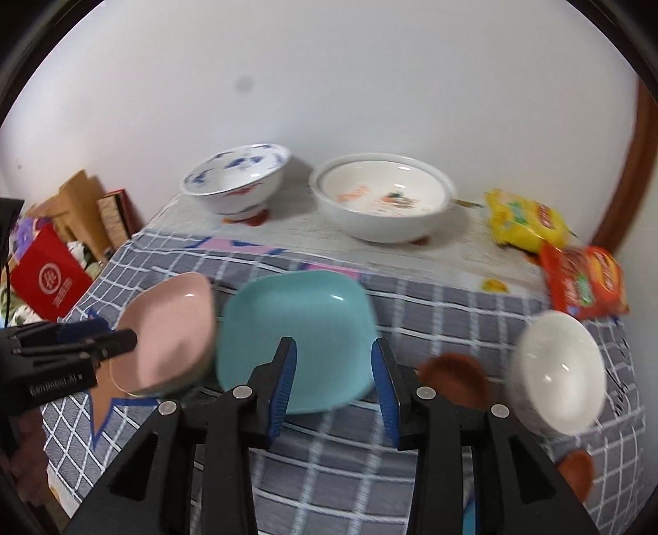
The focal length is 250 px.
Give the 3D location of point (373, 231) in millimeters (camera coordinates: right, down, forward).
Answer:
(45, -55, 285)

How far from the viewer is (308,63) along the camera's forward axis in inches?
11.46

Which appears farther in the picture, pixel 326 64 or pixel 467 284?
pixel 326 64

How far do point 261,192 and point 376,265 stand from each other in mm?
191

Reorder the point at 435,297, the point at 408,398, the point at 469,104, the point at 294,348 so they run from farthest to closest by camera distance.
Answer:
the point at 469,104, the point at 435,297, the point at 294,348, the point at 408,398

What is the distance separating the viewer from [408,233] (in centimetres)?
28.1

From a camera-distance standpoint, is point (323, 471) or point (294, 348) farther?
point (323, 471)

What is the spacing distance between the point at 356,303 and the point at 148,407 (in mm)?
246

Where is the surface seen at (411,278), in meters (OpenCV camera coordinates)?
(0.088, -0.002, 0.277)

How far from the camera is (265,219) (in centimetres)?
38.0

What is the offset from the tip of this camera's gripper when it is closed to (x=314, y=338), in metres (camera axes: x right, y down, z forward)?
(-0.020, 0.020, 0.111)

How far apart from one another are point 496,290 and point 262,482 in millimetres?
312

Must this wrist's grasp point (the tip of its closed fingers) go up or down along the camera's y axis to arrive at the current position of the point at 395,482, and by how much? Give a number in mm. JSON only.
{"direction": "down", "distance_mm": 122}

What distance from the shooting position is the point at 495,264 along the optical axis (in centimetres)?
29.8

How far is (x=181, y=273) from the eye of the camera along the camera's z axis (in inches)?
10.39

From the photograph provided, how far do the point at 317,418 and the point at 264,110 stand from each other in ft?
1.518

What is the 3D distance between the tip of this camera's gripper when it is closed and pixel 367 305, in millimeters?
107

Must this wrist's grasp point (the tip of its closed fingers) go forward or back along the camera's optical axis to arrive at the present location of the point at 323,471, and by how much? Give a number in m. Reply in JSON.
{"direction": "forward", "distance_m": 0.027}

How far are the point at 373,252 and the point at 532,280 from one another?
0.770 feet

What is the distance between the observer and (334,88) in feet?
1.051

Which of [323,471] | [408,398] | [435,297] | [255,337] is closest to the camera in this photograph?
[408,398]

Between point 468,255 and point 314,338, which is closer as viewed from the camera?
point 314,338

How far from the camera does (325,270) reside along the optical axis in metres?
0.263

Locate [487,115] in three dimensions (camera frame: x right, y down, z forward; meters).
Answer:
(0.248, -0.266, 0.287)

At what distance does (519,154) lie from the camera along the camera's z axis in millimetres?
314

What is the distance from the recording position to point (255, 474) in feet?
0.504

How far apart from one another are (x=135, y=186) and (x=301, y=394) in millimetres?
726
